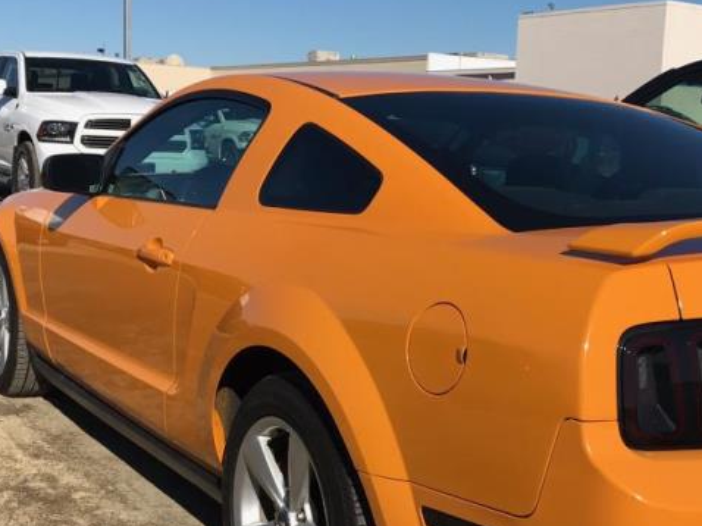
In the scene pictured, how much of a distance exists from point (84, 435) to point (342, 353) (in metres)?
2.68

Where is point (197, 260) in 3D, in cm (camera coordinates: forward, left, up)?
(330, 46, 0)

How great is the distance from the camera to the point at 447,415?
7.39 feet

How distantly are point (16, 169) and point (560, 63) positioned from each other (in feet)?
67.6

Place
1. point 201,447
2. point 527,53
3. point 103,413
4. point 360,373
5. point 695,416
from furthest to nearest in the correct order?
point 527,53, point 103,413, point 201,447, point 360,373, point 695,416

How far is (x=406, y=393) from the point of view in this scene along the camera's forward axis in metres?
2.36

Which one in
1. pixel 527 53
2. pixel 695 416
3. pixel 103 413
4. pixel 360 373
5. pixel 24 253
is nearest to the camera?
pixel 695 416

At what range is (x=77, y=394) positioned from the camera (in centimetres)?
437

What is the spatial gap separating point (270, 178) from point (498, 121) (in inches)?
26.6

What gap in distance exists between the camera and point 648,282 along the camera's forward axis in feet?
6.63

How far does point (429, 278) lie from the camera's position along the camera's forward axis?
7.88ft

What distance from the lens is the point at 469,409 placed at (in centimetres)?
219

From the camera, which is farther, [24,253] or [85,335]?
[24,253]

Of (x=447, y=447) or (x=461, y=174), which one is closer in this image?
(x=447, y=447)

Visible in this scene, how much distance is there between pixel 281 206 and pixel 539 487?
1329 millimetres

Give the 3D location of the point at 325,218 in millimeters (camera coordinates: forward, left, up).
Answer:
(2915, 67, 116)

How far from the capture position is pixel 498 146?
9.84 ft

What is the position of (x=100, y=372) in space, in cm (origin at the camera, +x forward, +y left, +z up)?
(404, 91, -40)

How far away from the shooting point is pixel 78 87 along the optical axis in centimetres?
1368

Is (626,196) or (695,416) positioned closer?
(695,416)

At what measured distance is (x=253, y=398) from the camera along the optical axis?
2938 mm

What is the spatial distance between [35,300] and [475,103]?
2411 mm

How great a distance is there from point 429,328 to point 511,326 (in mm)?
242
